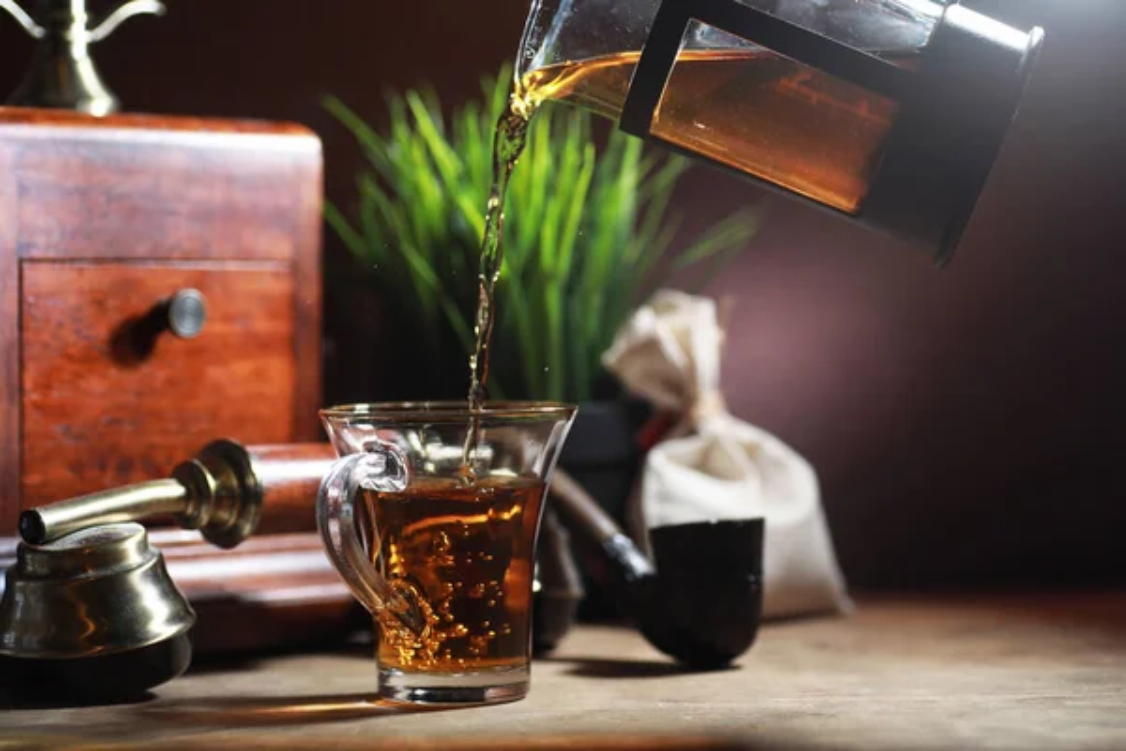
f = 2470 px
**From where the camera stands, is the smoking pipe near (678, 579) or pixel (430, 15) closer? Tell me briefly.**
The smoking pipe near (678, 579), I think.

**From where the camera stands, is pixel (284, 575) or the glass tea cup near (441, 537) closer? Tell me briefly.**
The glass tea cup near (441, 537), I think.

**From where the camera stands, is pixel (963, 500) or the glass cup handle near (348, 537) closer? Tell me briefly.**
The glass cup handle near (348, 537), I think.

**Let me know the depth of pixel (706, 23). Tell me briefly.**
Maybe 0.771 m.

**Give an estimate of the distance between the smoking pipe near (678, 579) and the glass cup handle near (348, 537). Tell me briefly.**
About 0.144 m apart.

